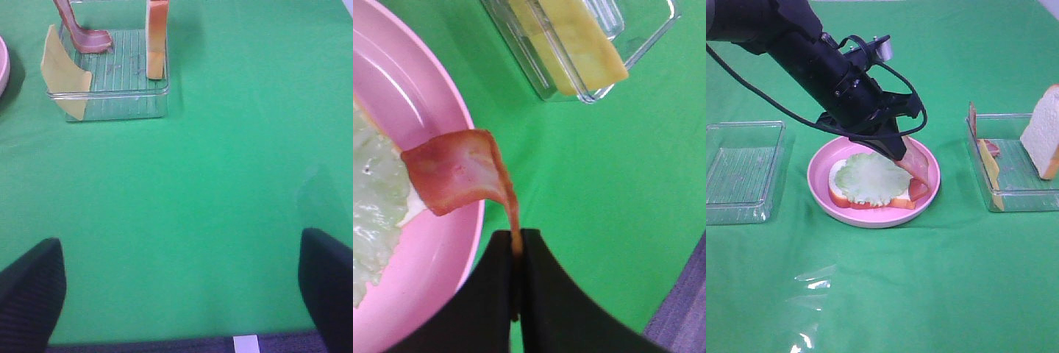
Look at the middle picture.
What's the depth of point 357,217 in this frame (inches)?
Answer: 6.8 in.
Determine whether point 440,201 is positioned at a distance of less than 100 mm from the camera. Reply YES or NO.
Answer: NO.
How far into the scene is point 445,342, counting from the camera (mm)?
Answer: 62 mm.
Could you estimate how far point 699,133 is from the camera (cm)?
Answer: 38.6 cm.
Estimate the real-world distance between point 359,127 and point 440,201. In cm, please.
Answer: 5.3 cm.
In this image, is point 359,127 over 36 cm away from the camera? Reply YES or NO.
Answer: NO.
